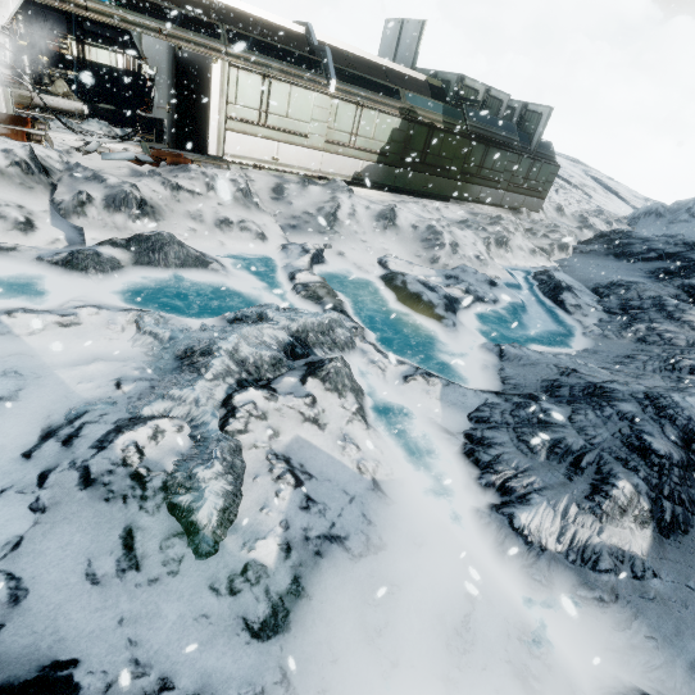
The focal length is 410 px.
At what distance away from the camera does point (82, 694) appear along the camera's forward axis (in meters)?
2.57

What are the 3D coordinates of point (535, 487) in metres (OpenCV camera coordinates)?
(2.40, 1.79, 5.04)

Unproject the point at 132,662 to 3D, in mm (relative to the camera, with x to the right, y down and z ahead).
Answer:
(-1485, 2189, 2810)

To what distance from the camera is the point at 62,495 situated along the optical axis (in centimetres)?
372

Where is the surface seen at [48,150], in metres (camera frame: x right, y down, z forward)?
(-7.31, -4.79, 10.63)

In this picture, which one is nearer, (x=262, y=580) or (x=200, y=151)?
(x=262, y=580)

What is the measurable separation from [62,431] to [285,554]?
2.68 metres

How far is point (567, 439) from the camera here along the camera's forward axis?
544cm

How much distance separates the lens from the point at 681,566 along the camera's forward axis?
4.40m

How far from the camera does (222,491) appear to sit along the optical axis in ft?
13.1

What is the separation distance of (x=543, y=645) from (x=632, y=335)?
32.4 ft

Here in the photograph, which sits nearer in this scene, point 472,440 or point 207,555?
point 207,555

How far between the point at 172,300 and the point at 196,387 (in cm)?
370

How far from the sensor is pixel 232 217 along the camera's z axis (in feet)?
36.0

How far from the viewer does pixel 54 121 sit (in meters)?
12.2

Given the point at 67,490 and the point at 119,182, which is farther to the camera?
the point at 119,182

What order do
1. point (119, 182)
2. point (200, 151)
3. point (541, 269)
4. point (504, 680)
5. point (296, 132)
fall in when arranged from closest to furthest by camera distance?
1. point (504, 680)
2. point (119, 182)
3. point (200, 151)
4. point (296, 132)
5. point (541, 269)

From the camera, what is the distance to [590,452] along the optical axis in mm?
5262

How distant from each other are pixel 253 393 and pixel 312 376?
94 cm

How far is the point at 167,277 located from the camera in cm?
850

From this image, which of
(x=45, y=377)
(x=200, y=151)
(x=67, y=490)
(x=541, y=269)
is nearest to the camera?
(x=67, y=490)

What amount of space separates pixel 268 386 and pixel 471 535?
10.2 feet

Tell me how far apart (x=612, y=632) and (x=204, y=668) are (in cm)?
386
